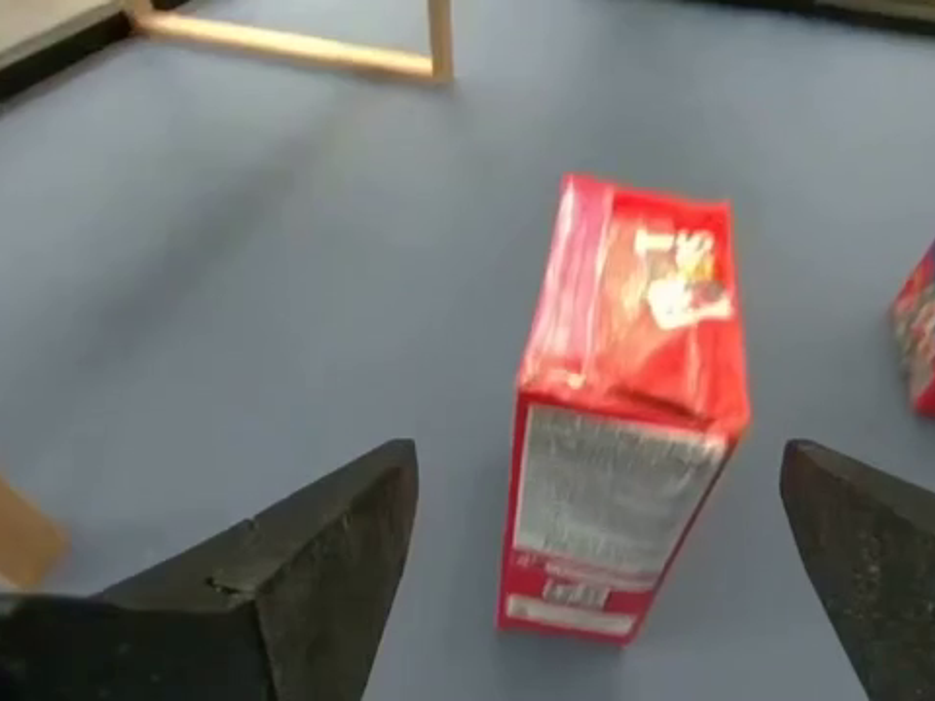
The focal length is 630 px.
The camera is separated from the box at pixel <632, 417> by 111 mm.
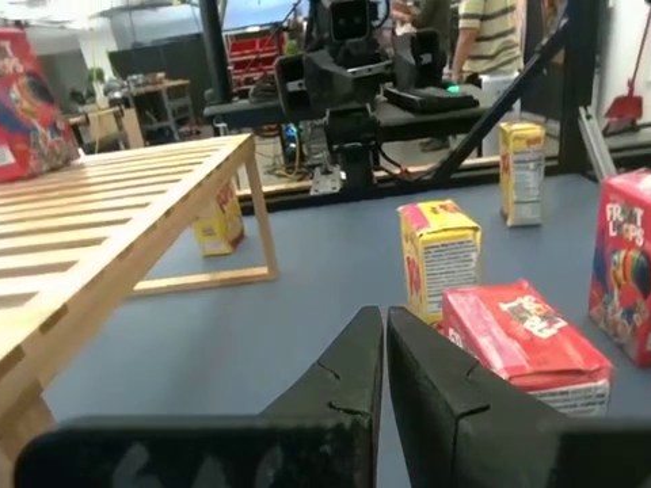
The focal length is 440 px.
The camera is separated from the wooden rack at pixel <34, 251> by 205 mm.
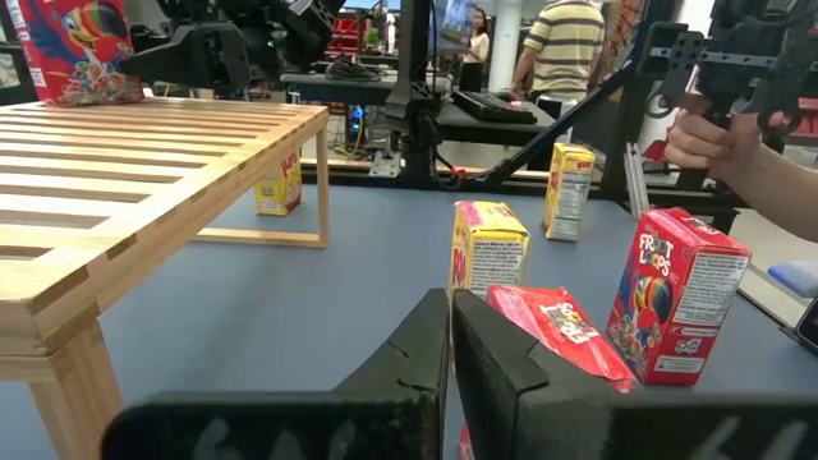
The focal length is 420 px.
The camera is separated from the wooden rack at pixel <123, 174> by 202 mm.
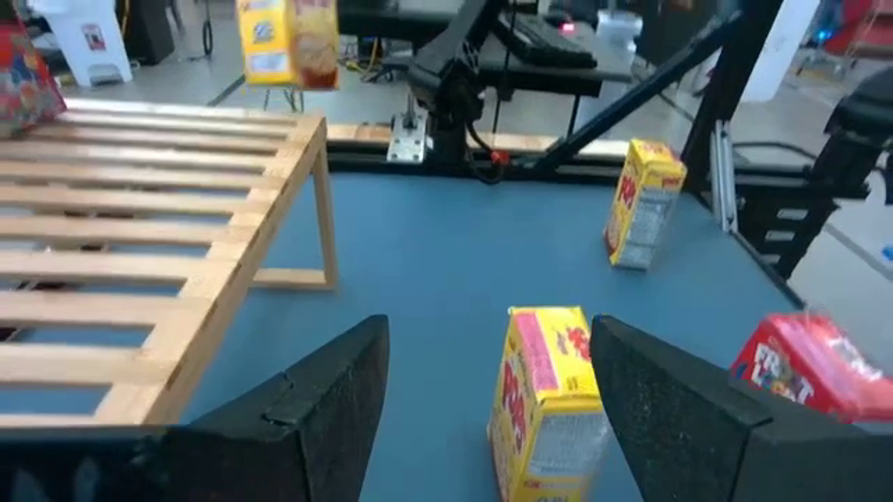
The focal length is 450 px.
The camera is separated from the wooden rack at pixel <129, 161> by 271 mm.
